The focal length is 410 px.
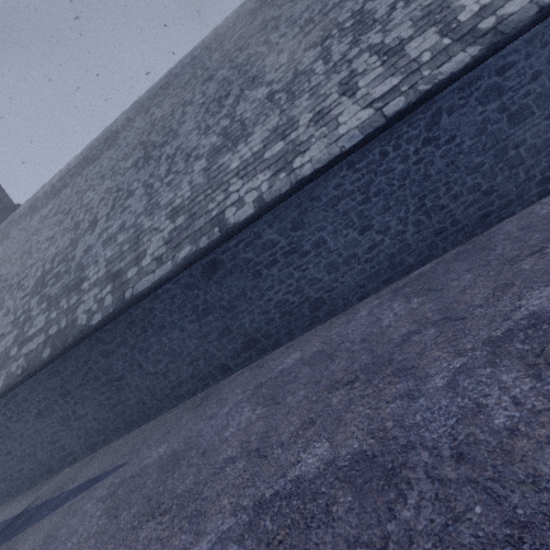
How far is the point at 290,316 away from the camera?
30.6 feet

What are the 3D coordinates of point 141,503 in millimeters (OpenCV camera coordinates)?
(-2205, 3702, 7143)

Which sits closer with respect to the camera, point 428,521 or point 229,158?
point 428,521

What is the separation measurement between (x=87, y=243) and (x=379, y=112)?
9414 mm

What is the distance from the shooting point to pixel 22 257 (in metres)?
15.4

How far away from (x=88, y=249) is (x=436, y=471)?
11.2 m

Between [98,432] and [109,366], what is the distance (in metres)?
2.12

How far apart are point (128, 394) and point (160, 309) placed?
2.67 meters

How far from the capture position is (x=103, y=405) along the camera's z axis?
11245mm

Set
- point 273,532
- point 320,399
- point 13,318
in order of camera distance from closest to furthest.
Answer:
point 273,532, point 320,399, point 13,318

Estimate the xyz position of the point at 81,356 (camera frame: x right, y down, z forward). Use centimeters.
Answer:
(-508, 206, 1090)

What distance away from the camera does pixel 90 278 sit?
1133 centimetres

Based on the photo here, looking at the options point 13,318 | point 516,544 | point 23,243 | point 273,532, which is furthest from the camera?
point 23,243

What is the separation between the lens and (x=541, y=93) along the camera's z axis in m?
6.98

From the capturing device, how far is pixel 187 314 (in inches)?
388

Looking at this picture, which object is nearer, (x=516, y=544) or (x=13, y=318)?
(x=516, y=544)

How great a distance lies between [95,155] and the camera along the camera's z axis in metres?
15.5

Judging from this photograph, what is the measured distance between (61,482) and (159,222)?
24.0ft

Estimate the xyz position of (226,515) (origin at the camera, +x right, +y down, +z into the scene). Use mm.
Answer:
(-599, 2894, 5356)

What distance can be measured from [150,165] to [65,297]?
15.0 feet

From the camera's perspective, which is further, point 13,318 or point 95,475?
point 13,318

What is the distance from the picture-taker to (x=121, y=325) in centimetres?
1035

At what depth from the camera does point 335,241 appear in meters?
8.58
